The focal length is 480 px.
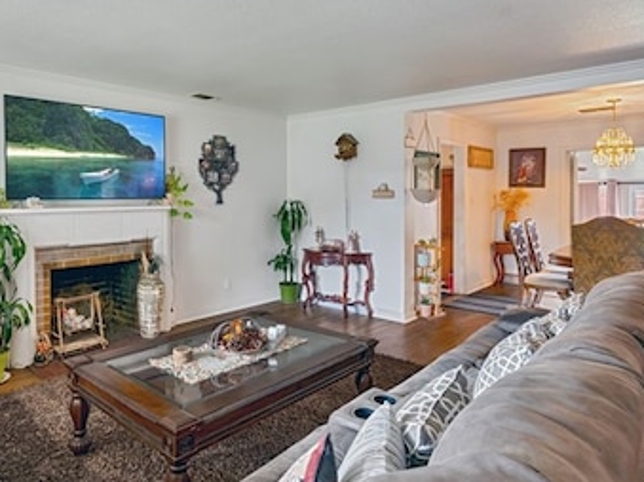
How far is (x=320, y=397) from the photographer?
124 inches

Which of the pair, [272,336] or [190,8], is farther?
[272,336]

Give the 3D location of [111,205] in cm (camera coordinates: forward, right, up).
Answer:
(399, -187, 31)

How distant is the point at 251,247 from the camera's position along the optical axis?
18.1 ft

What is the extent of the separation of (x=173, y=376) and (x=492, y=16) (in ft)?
8.24

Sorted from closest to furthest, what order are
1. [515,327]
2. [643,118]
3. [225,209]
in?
[515,327]
[225,209]
[643,118]

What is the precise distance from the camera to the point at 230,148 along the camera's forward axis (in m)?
5.08

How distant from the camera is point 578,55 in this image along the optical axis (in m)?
3.52

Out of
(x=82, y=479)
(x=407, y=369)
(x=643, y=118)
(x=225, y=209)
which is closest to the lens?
(x=82, y=479)

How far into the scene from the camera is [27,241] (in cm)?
343

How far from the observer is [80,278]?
4.20 m

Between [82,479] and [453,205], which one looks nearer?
[82,479]

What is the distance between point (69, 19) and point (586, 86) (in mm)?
3826

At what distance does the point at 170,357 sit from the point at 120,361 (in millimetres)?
252

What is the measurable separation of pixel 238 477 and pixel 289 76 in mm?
2873

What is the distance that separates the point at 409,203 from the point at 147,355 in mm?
3322

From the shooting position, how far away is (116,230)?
158 inches

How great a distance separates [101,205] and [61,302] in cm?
87

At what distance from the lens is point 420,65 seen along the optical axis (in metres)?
3.61

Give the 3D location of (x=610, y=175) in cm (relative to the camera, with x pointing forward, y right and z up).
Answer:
(685, 373, 92)

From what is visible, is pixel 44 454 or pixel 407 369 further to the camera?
pixel 407 369

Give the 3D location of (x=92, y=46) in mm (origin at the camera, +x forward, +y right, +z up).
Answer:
(2859, -1513, 1274)

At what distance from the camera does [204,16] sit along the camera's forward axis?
2.42 meters
